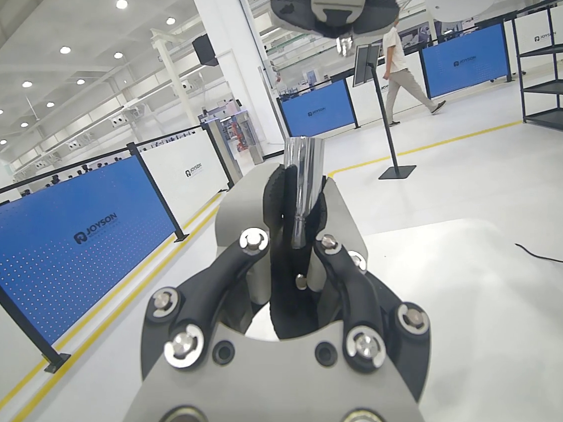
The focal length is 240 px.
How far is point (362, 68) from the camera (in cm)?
207.2
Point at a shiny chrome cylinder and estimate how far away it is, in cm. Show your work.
Position in the image: (302, 152)
Edge pixels: (299, 248), (305, 136)
Span in pixels = √((305 − 299)² + (248 − 136)²) = 112 px
Real span ≈ 4.9 cm
Depth = focal length × real span / span in pixels = 240 × 4.9 / 112 = 10.5 cm
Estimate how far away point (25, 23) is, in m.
4.132
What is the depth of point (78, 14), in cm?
448.6
